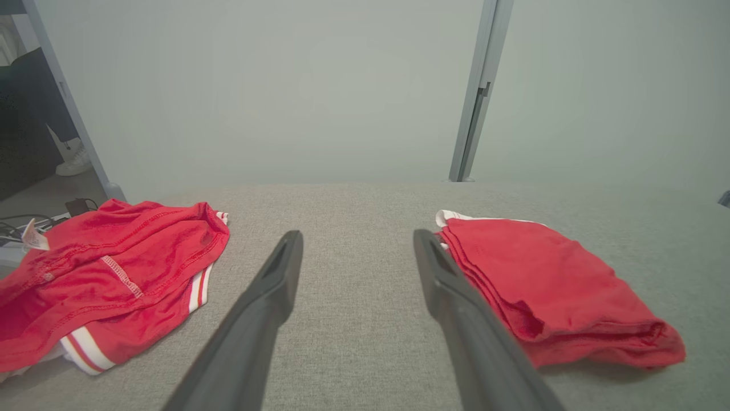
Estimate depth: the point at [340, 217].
389 mm
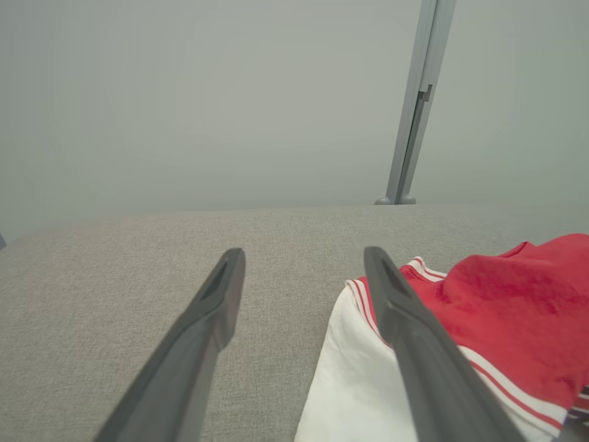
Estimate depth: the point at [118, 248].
355 mm
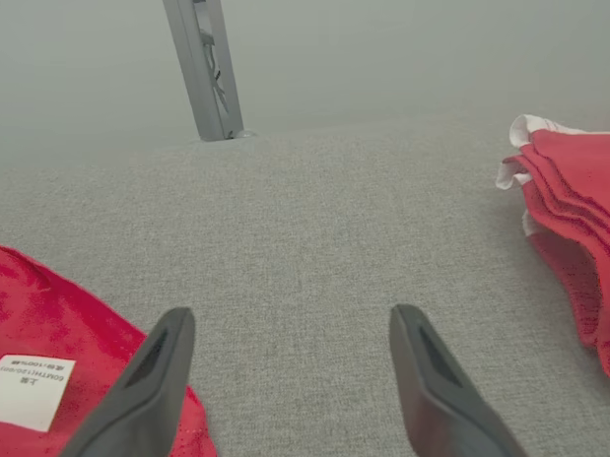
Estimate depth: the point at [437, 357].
89 mm
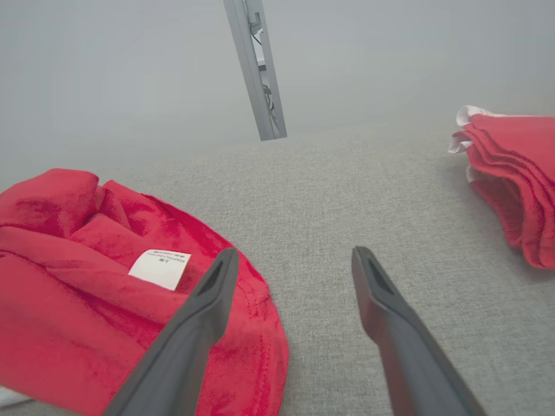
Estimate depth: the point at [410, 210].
222 mm
